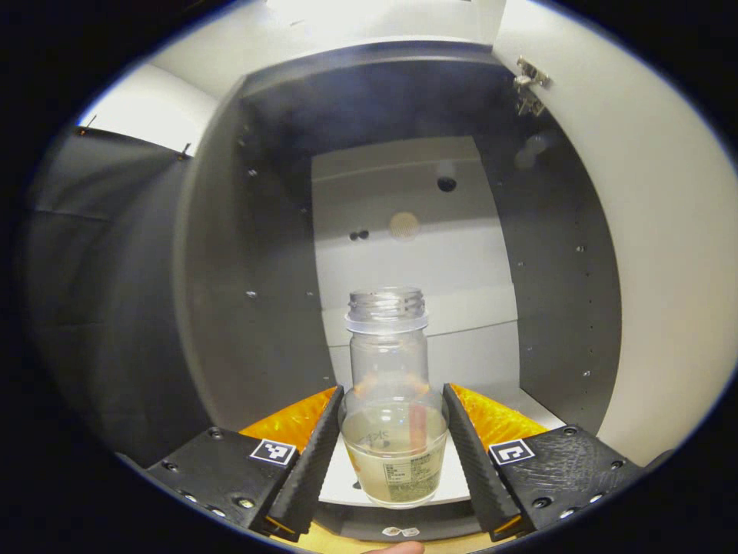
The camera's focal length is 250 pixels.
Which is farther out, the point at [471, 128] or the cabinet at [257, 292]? the point at [471, 128]
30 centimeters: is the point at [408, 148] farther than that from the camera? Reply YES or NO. YES
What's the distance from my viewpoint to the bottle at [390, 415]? 10 centimeters
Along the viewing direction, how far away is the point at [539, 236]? 26 centimeters
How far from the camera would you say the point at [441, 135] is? 41 centimeters
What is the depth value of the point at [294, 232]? 36 centimeters
